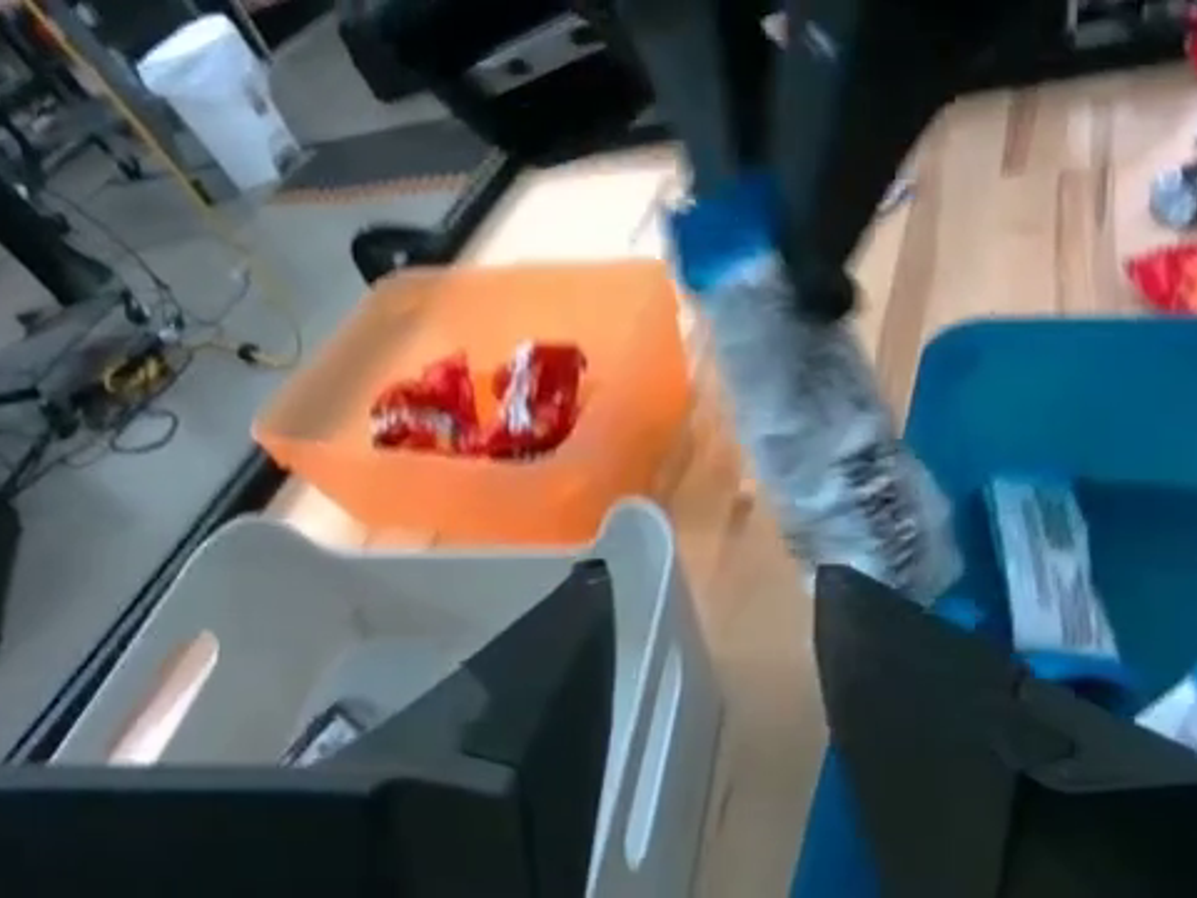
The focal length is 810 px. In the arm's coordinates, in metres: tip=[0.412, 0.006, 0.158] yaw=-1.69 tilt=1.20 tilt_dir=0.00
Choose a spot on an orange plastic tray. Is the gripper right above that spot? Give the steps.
Orange plastic tray: at (440, 310)
Spot straight below the gripper: (826, 868)
Offset right in the image ≈ -0.161 m
Offset up in the image ≈ 0.315 m
Image right, in the arm's axes = (cos(yaw), sin(yaw)) = (cos(-1.69), sin(-1.69)) = (-0.119, -0.993)
Image up, in the arm's axes = (-sin(yaw), cos(yaw)) = (0.993, -0.119)
Move = offset right × image right + offset up × image up = -0.161 × (-0.119, -0.993) + 0.315 × (0.993, -0.119) = (0.332, 0.122) m
New position = tip + move = (0.412, 0.006) + (0.332, 0.122) = (0.744, 0.128) m
Distance to move = √(0.332² + 0.122²) = 0.354 m
Lined up (within 0.02 m)? 0.354 ≥ 0.02, so no
